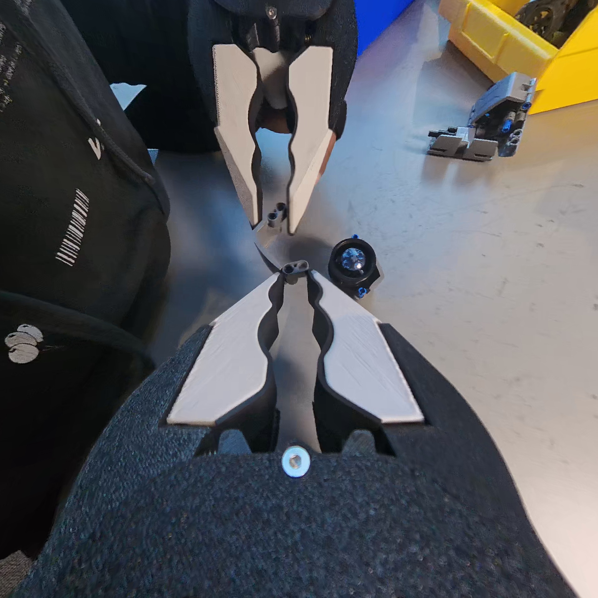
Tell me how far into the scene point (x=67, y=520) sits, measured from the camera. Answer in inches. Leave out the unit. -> 1.8
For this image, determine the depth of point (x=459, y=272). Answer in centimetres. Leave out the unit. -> 19.2
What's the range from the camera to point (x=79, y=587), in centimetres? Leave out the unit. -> 3.7
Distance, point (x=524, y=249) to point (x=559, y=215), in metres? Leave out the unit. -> 0.047
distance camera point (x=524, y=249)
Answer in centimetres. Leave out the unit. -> 19.4
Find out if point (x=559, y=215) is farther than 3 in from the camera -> yes
